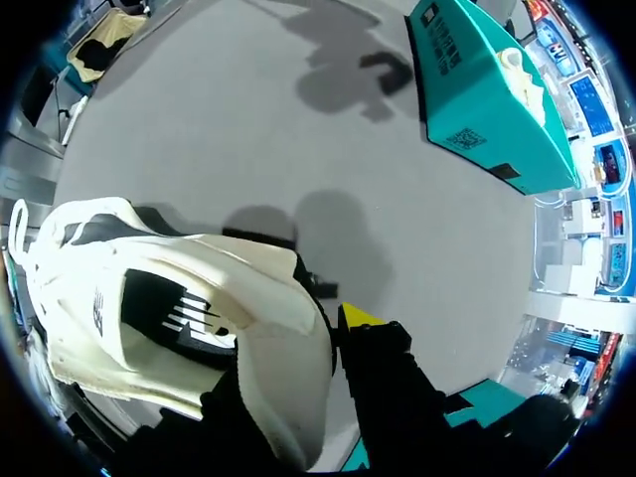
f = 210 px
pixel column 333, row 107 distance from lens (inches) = 8.4
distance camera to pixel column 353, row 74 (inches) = 8.7
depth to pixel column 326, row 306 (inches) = 8.1
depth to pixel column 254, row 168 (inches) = 7.8
